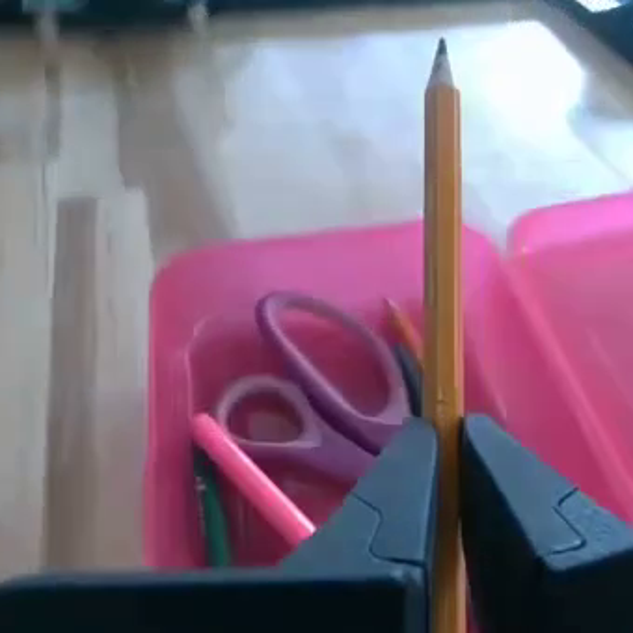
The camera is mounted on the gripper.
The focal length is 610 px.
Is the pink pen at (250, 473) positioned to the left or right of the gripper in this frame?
left
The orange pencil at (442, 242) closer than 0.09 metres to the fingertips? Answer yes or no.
Yes
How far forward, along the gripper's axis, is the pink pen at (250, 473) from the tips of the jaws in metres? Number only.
0.079
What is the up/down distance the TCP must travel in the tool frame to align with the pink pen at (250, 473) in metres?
down: 0.059
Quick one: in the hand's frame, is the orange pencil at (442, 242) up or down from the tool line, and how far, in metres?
up: 0.033
